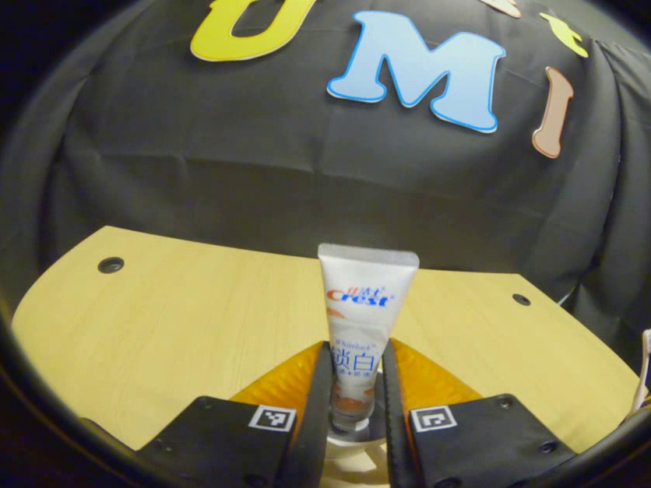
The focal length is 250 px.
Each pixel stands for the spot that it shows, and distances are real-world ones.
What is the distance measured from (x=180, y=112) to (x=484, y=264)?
0.774m

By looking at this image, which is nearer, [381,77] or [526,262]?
[381,77]

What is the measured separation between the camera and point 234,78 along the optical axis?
1.088ft

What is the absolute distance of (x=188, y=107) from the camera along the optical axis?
35.2 cm

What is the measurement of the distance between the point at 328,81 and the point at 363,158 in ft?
0.568

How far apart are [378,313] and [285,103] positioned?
421mm

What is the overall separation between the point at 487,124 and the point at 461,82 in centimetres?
10.9

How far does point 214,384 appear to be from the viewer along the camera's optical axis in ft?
0.630

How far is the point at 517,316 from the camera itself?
357 mm

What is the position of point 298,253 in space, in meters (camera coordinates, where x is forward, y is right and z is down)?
(0.498, -0.054, 0.021)

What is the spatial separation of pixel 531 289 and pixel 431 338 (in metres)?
0.414

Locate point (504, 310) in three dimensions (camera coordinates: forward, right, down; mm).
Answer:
(374, 341, 151)

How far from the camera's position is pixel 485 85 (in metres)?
0.310

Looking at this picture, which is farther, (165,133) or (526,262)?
(526,262)

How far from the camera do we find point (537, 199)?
42.8 centimetres

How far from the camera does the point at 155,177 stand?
416mm

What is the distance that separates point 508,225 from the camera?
462 mm

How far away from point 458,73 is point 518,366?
57.7cm

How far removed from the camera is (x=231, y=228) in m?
0.472

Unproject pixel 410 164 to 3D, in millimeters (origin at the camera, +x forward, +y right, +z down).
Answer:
(413, 152, -165)

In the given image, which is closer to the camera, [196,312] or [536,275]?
[196,312]
